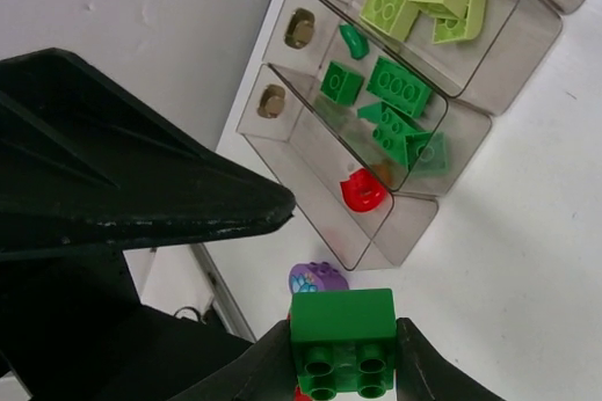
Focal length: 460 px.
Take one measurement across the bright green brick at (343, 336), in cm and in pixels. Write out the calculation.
True span ≈ 3.4 cm
Endpoints: (341, 290), (346, 392)
Span in the image = √((346 - 341)² + (392 - 290)²) = 102 px
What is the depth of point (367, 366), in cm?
14.3
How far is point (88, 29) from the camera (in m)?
0.543
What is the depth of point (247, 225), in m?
0.111
